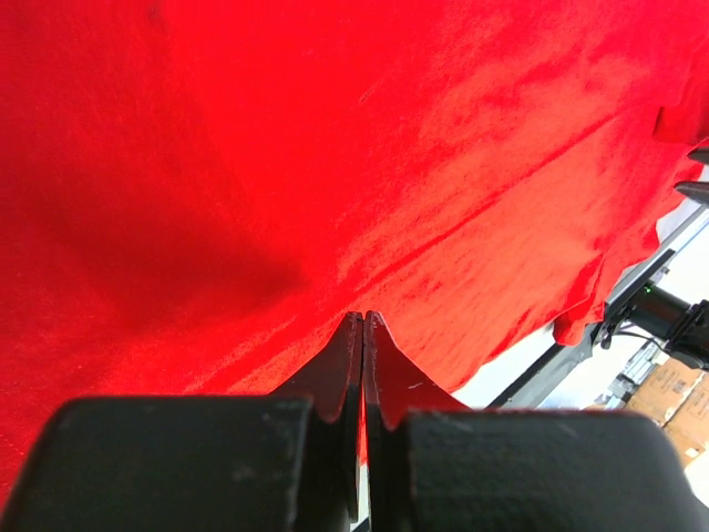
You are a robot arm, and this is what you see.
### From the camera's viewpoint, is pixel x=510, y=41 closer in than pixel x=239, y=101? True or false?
False.

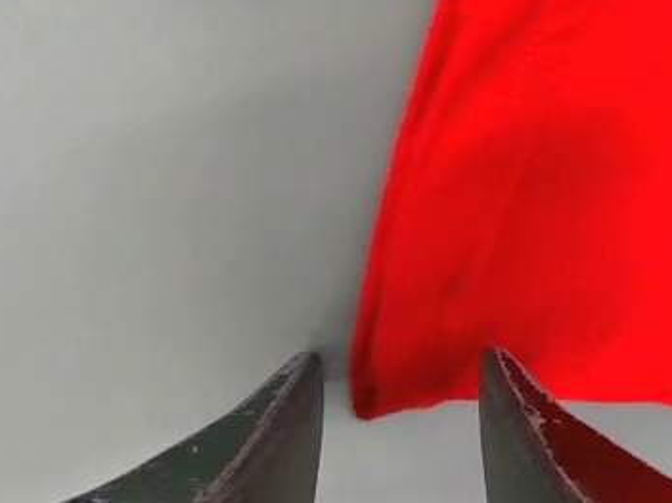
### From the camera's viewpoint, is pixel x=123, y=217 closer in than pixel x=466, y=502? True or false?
True.

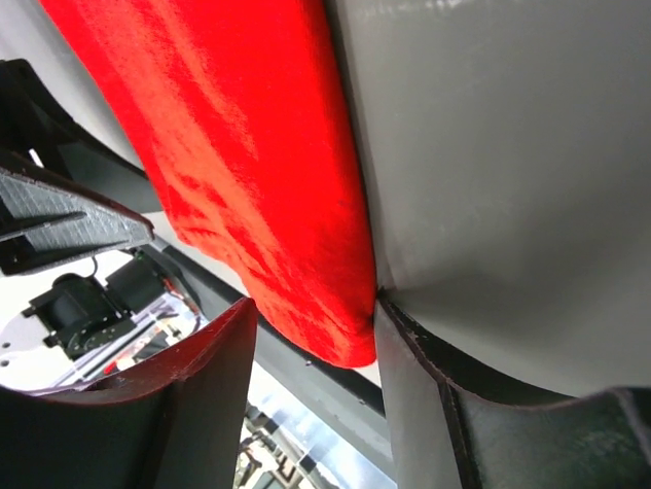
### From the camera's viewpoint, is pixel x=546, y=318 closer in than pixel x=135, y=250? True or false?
True.

